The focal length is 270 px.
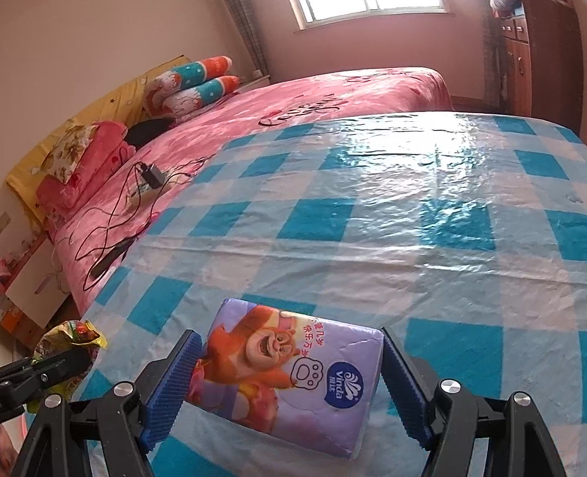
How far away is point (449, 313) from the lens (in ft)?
0.425

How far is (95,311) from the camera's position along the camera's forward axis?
240 mm

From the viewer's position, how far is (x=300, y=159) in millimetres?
333

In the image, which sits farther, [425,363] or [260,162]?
[260,162]

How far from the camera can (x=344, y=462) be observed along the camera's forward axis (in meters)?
0.090

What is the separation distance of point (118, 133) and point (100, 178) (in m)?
0.319

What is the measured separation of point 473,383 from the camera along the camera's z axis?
97 millimetres

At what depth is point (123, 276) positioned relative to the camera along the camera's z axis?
270mm

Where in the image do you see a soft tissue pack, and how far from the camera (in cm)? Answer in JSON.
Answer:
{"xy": [289, 367], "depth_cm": 9.3}

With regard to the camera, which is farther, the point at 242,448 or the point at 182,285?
the point at 182,285

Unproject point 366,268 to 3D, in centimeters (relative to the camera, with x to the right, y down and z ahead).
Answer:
(4.8, 1.9, 17.3)

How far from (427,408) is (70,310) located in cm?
199.7

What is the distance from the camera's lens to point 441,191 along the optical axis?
20.6 cm

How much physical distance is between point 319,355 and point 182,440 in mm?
106

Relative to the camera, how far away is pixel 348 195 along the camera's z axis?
241 mm

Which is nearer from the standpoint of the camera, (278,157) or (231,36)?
(278,157)

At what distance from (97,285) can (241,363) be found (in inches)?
21.59

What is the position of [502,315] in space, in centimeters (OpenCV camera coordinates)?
(11.7, 4.0, 11.4)
